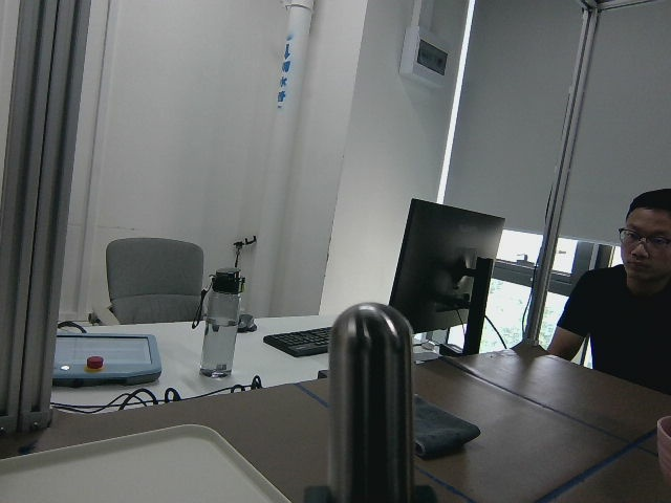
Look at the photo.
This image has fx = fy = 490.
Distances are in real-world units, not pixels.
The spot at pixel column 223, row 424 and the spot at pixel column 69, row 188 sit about 35cm from each other.
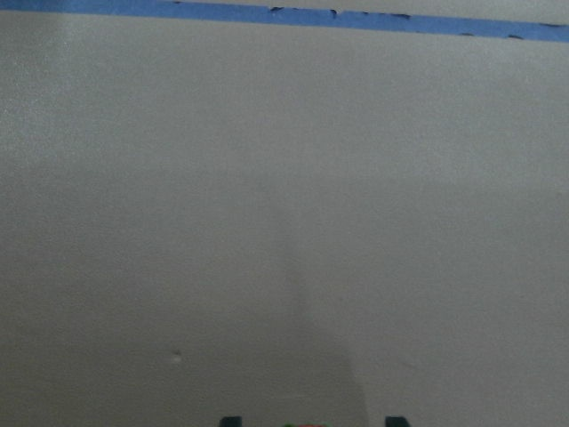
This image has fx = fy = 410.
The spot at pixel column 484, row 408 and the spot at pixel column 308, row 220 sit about 10cm from each other.
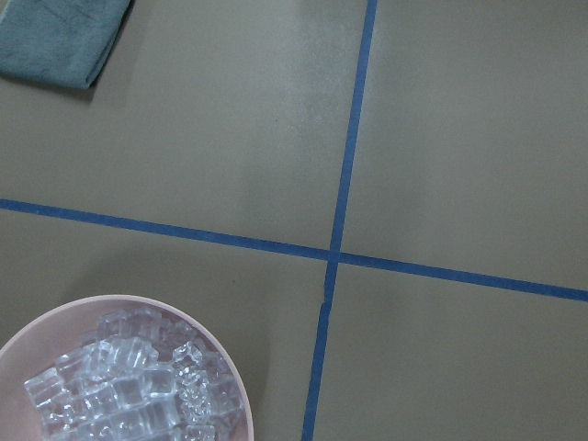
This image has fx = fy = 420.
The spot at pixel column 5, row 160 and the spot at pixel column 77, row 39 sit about 14cm from each other.
